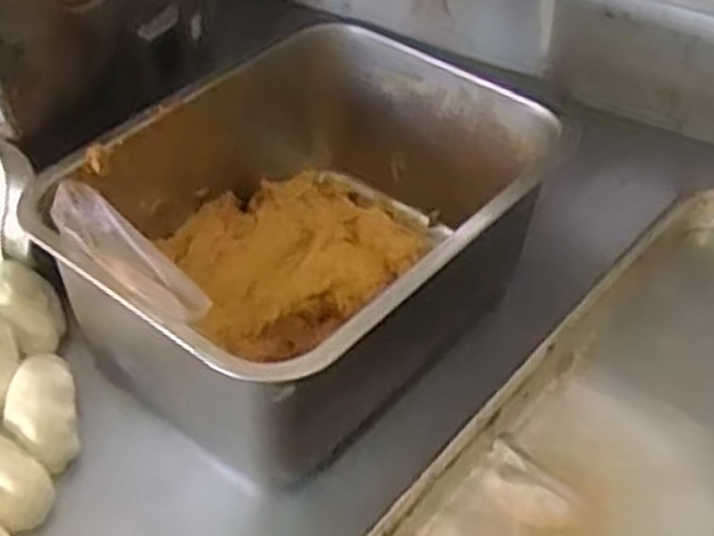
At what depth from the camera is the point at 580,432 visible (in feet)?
1.992

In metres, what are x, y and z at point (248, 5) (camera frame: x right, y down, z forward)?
(-0.129, -0.308, 1.171)

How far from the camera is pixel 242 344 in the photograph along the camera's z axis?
735 mm

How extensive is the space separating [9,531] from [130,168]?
0.271m

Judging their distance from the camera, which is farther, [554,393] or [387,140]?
[387,140]

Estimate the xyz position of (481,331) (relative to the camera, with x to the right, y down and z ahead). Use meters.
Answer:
(0.100, 0.052, 0.804)

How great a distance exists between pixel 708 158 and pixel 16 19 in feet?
2.188

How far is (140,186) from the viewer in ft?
2.416

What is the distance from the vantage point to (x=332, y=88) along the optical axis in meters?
0.846

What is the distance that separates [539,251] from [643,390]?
0.258 metres

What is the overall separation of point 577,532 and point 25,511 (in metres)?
0.345

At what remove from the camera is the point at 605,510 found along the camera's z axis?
57.3 centimetres

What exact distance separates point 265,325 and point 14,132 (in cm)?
22.7

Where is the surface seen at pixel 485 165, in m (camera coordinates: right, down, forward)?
(0.105, -0.084, 0.826)

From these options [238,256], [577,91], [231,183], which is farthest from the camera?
[577,91]

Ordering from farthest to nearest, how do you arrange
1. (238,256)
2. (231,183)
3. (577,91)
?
1. (577,91)
2. (231,183)
3. (238,256)

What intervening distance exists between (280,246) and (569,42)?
44.3cm

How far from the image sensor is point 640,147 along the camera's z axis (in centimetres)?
100.4

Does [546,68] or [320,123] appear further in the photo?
[546,68]

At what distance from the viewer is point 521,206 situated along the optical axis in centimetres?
69.2

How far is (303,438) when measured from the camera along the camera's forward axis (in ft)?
2.108

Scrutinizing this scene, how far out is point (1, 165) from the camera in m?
0.750

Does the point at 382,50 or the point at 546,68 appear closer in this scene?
the point at 382,50
